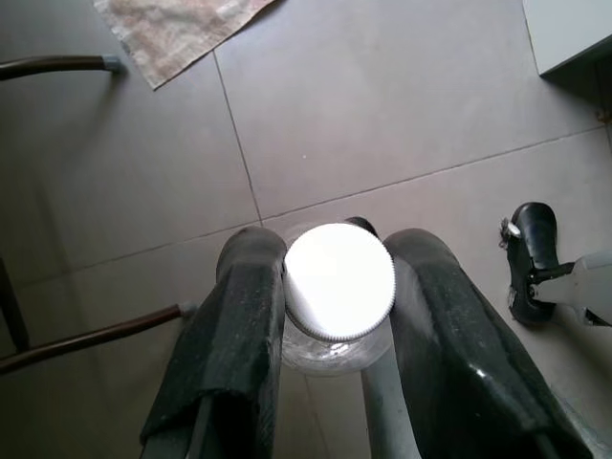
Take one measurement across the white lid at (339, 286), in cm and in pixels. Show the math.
True size ≈ 2.6 cm
Edges: (339, 224), (339, 339)
Apparent size = 339 - 224 = 115 px
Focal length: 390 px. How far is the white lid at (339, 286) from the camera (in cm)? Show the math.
Distance from the camera = focal length * true size / apparent size = 390 * 2.6 / 115 = 8.8 cm
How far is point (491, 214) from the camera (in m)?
0.634
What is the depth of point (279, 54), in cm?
62.5
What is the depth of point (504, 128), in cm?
62.3
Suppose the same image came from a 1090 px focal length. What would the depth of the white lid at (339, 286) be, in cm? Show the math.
Distance from the camera = focal length * true size / apparent size = 1090 * 2.6 / 115 = 24.6 cm
